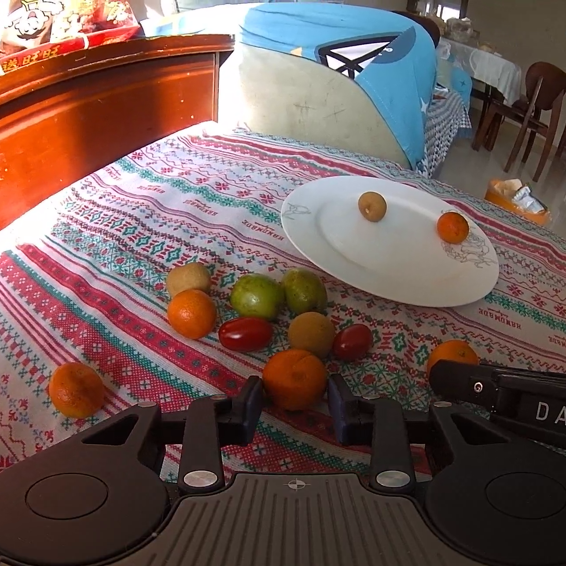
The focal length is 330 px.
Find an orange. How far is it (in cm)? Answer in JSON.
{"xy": [293, 376], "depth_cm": 14.4}
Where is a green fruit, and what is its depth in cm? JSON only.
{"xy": [256, 295], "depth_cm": 18.9}
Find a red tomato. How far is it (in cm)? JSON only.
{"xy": [242, 334], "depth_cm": 17.8}
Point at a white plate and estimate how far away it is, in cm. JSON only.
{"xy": [398, 259], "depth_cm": 25.7}
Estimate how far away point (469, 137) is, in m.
1.53
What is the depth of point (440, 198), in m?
0.36
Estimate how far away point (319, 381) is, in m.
0.15
